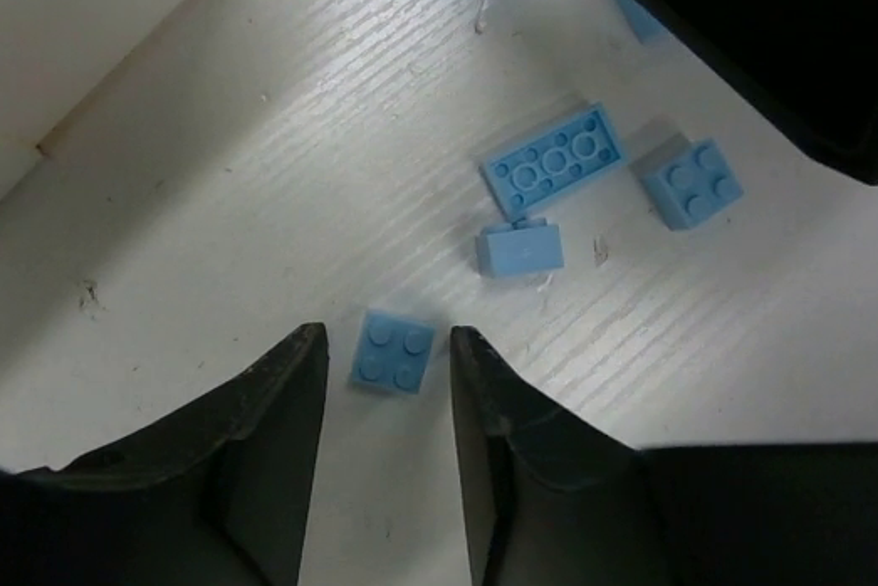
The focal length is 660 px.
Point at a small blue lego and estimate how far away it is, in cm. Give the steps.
Location: (393, 356)
Edges: (383, 391), (401, 318)
Span in pixels = sqrt((401 - 383)^2 + (391 - 318)^2) = 75 px
Physical span ≈ 1.7 cm
Depth = focal length * physical span / span in pixels = 660 * 1.7 / 75 = 15.0 cm
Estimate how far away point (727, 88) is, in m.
0.161
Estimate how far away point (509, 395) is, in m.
0.100
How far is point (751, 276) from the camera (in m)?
0.163
